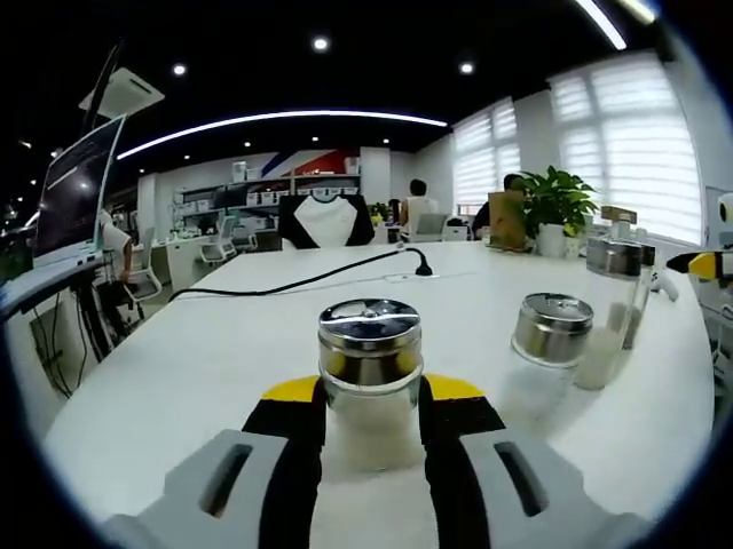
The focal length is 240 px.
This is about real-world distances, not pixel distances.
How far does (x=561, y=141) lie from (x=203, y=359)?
121.41 inches

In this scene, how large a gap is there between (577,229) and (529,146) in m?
2.31

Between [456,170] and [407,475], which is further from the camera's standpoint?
[456,170]

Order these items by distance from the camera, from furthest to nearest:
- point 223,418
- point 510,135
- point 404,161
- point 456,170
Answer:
1. point 404,161
2. point 456,170
3. point 510,135
4. point 223,418

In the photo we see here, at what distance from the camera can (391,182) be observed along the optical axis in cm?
517.5

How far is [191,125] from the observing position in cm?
259.8

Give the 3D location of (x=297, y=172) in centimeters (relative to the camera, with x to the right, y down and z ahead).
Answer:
(-167.4, -215.0, 471.1)

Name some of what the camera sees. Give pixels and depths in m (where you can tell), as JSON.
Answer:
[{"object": "glass bottle", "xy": [370, 378]}, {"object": "white table", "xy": [206, 378], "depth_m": 0.162}]

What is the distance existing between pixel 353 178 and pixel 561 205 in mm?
4718

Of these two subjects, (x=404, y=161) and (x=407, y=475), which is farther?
(x=404, y=161)

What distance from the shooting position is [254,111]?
2923mm

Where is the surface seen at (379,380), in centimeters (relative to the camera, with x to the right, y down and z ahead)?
(0.2, 4.0, 8.2)

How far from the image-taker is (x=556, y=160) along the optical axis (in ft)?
6.18

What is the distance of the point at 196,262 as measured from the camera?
255.4cm

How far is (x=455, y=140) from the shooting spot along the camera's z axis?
377.8 centimetres

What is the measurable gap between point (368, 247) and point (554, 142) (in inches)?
100.82

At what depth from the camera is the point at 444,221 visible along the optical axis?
105.71 inches

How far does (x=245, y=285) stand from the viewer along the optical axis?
457 millimetres
